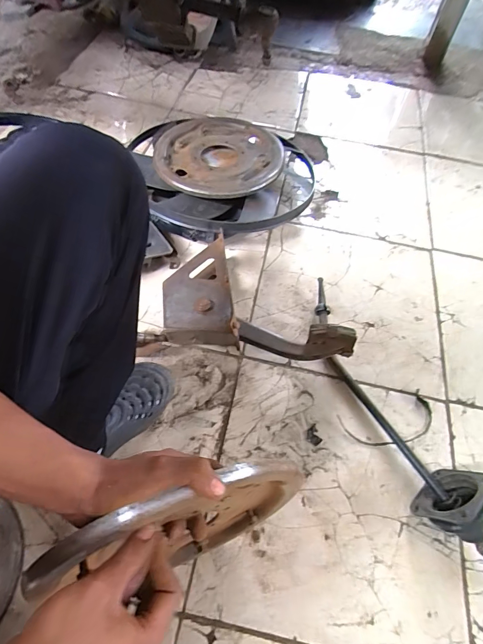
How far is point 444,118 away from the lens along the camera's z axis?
1.038m

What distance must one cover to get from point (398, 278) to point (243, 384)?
42.3cm

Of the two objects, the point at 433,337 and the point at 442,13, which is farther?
the point at 442,13

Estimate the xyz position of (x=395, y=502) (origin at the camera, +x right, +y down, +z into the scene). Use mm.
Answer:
(245, 287, 573)

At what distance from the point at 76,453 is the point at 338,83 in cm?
125.5

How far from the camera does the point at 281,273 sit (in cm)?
80.7

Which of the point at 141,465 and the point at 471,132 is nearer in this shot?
the point at 141,465

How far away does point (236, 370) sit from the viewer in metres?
0.686

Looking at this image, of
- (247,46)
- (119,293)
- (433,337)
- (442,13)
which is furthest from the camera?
(247,46)

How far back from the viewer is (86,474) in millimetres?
292

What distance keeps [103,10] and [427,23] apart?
115.2 centimetres

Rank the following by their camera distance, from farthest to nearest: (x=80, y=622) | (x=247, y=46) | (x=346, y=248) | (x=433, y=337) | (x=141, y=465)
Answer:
(x=247, y=46)
(x=346, y=248)
(x=433, y=337)
(x=141, y=465)
(x=80, y=622)

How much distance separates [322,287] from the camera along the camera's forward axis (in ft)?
2.475

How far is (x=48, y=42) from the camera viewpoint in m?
1.150

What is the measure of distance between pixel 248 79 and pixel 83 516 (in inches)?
51.12

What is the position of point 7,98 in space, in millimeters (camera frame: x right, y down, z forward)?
(-678, -647, 1042)

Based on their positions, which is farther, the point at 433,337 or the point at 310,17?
the point at 310,17

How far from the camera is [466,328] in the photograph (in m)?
0.733

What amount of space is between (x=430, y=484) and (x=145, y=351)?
540 millimetres

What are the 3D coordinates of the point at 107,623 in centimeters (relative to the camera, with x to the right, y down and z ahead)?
(-9.1, 20.5, 24.5)

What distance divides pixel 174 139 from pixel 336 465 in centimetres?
76.8

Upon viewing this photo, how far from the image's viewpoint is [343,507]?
571mm

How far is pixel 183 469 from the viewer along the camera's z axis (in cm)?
29.0
